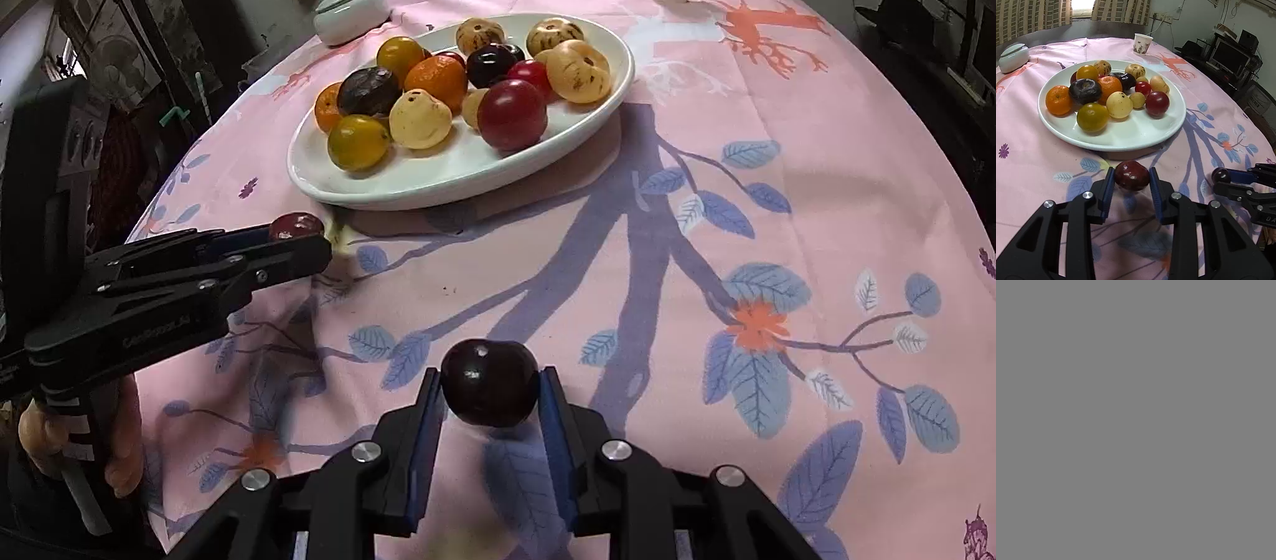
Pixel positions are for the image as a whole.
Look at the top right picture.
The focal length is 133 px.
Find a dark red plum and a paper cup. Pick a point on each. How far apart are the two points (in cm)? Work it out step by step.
Dark red plum: at (1132, 179), depth ≈ 10.6 cm
Paper cup: at (1142, 44), depth ≈ 40.0 cm
Gap across the image ≈ 37.6 cm
Depth gap = 40.0 − 10.6 = 29.4 cm
Distance = √(gap across the image² + depth gap²) = √(37.6² + 29.4²) = 47.7 cm
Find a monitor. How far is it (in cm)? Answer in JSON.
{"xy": [1229, 57], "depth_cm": 92.6}
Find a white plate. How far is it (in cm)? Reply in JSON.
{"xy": [1131, 138], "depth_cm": 18.1}
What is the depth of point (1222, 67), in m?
1.053
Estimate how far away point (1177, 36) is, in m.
1.031
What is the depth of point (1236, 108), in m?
0.309
